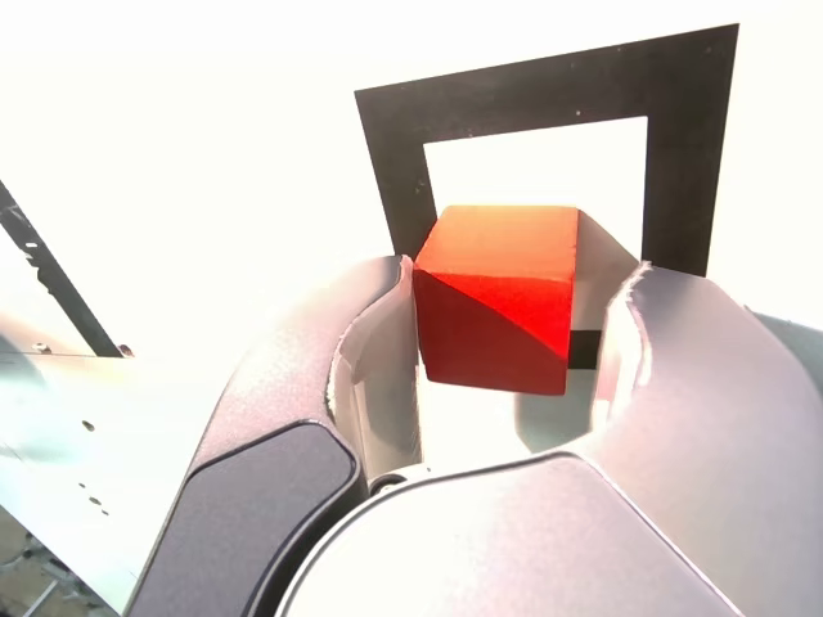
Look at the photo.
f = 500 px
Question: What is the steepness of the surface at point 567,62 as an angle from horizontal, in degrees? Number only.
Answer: 0

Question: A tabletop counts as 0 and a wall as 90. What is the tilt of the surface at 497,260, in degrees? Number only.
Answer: 84

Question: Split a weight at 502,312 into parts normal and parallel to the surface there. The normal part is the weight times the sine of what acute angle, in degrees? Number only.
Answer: 82

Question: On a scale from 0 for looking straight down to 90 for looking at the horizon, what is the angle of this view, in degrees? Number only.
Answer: 40

